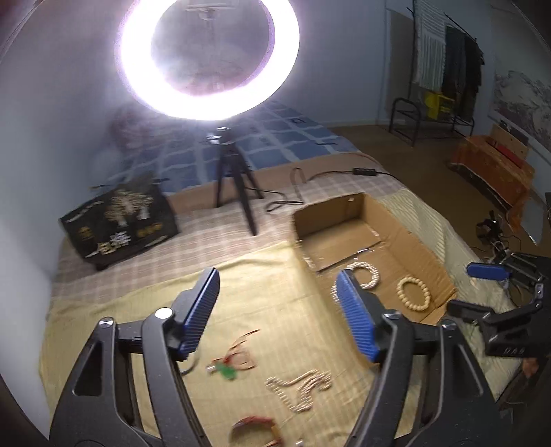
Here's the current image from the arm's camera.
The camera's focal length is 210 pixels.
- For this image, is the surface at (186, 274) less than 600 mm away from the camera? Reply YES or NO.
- YES
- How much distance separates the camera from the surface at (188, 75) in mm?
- I'd say 235 mm.
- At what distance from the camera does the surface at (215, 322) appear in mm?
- 273 mm, roughly.
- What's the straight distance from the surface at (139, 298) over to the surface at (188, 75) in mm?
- That's roughly 365 mm.
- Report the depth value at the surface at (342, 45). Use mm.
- Maybe 1278 mm.
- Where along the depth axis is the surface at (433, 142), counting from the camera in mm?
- That's 1603 mm.
